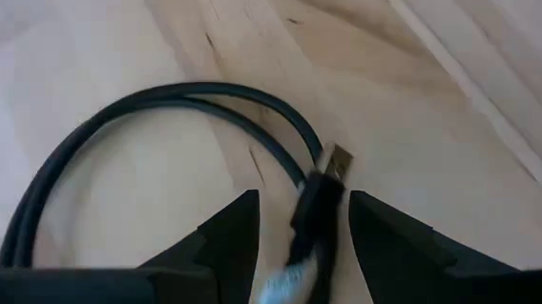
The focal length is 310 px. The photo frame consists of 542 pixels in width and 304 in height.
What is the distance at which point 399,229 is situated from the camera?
0.243 feet

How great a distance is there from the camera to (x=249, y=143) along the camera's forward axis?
133mm

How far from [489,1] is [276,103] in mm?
104

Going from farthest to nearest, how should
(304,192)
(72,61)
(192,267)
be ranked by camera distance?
(72,61) → (304,192) → (192,267)

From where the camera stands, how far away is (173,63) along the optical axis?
14.6 cm

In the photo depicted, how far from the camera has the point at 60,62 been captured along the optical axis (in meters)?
0.155

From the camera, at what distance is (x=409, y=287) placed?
66 millimetres

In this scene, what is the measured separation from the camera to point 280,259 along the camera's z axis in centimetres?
12.2

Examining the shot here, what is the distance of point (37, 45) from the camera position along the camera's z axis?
0.521ft

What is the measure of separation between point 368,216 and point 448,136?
0.062m

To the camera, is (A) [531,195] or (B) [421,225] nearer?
(B) [421,225]

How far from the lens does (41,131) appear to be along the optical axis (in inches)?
5.84

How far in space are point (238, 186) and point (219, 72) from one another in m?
0.053

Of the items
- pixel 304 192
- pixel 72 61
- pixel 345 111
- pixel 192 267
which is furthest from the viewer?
pixel 72 61

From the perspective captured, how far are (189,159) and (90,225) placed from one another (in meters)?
0.052

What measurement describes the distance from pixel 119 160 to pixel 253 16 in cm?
9.1

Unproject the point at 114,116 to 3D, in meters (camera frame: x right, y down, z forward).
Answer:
(-0.071, -0.016, 0.140)

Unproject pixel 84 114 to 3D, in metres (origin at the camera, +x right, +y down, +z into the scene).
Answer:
(-0.088, -0.018, 0.147)

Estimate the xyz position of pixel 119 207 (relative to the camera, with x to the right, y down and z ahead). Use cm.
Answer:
(-6.6, 2.4, 13.5)

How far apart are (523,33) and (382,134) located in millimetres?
74

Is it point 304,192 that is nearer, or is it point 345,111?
point 304,192

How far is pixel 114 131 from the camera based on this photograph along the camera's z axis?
5.63 inches

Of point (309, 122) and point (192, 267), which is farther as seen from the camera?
point (309, 122)
